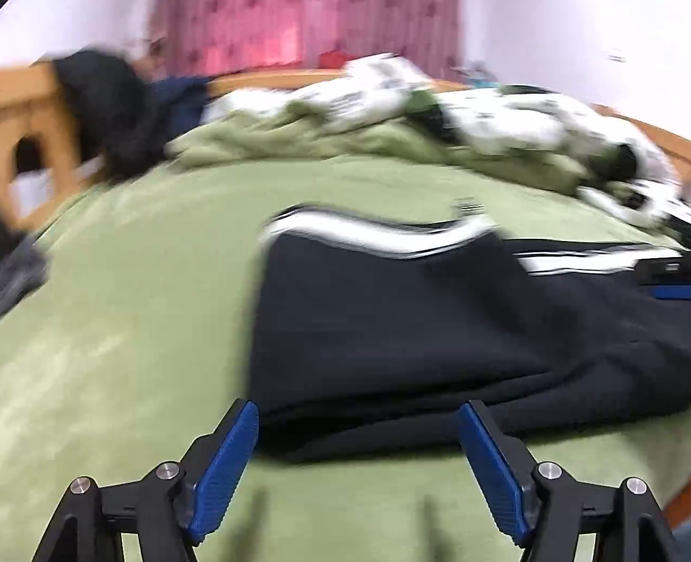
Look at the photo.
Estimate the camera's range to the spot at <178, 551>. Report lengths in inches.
Close to 1.6 inches.

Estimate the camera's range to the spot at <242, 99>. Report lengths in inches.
Close to 34.2 inches.

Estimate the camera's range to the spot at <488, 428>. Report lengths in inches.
Close to 3.4 inches.

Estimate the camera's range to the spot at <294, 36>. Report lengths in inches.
Close to 74.4 inches.

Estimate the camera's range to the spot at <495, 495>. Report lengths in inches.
Close to 2.7 inches.

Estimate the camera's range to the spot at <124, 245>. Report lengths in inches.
Close to 15.8 inches.

